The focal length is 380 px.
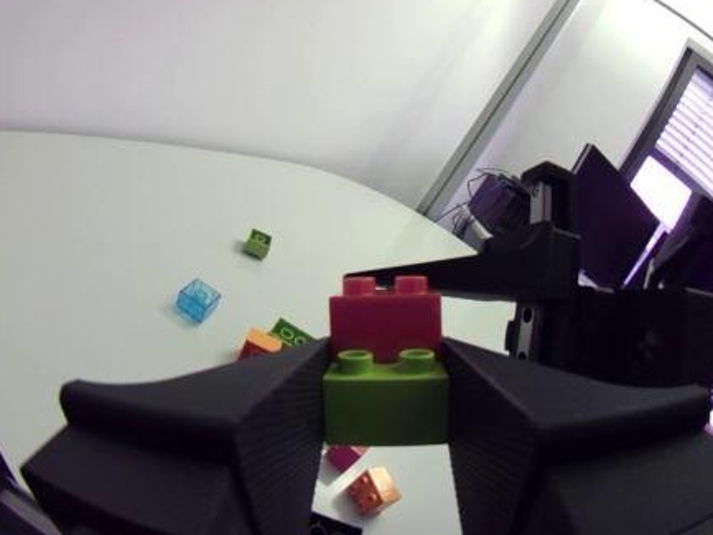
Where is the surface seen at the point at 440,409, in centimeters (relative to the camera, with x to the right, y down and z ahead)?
(2.2, 3.8, 9.3)

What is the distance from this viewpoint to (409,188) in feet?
4.675

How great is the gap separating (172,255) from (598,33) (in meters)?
2.561

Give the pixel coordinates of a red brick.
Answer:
(387, 316)

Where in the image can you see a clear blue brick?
(198,298)

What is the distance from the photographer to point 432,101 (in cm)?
113.3

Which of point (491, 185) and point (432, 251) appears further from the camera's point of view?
point (491, 185)

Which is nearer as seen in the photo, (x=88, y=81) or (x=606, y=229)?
(x=88, y=81)

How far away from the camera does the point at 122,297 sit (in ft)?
0.990

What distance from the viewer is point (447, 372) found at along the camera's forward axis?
0.096 meters

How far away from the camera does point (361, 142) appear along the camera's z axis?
1.050 meters

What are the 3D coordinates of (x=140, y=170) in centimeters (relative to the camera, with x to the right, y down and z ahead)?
(-33.0, -14.1, 48.6)

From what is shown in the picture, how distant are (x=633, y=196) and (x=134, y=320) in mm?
1669

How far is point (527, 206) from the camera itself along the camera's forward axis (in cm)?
142.5

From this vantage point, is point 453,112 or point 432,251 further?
point 453,112

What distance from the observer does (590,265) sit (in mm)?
1365

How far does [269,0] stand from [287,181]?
375 millimetres

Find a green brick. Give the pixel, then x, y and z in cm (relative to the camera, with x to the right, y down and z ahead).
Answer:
(386, 400), at (0.7, 3.5, 9.4)

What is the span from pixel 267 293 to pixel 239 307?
0.051 meters

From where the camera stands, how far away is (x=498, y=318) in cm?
73.6
